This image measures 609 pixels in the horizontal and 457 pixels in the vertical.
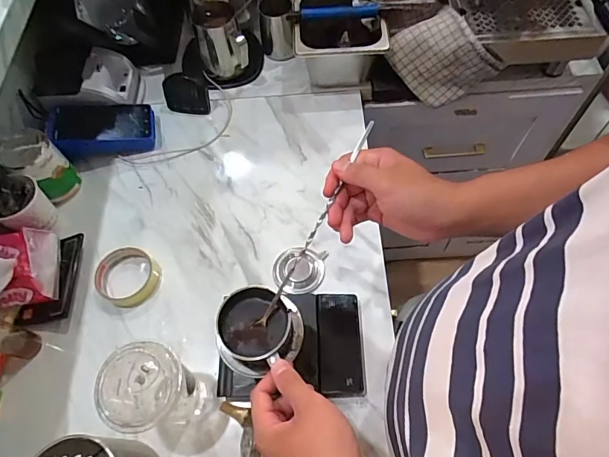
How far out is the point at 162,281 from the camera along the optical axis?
0.635 m

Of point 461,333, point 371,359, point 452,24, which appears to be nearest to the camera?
point 461,333

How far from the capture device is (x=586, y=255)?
0.224 metres

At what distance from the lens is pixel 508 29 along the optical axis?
0.708 m

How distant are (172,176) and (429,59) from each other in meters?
0.478

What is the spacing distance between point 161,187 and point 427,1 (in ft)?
1.781

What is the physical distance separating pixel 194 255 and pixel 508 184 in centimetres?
44.9

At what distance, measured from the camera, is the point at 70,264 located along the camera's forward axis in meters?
0.636

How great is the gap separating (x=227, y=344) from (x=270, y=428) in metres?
0.093

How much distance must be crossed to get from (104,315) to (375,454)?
16.21 inches

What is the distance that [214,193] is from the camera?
2.297 feet

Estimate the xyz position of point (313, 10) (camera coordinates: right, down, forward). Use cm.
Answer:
(1.6, -36.4, 71.6)

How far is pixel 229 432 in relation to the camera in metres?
0.533

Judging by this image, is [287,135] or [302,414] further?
[287,135]

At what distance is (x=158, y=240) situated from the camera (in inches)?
26.27

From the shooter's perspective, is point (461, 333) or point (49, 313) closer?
point (461, 333)

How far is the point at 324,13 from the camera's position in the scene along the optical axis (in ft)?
2.348

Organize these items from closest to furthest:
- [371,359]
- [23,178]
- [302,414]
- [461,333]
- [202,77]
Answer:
1. [461,333]
2. [302,414]
3. [371,359]
4. [23,178]
5. [202,77]

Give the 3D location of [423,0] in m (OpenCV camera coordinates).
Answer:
(0.198, -0.381, 0.711)

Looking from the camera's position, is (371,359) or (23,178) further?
(23,178)

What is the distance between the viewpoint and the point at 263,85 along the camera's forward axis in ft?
2.642

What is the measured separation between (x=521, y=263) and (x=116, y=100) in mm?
702

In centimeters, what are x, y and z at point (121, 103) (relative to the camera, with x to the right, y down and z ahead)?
(-31.6, -21.6, 74.8)
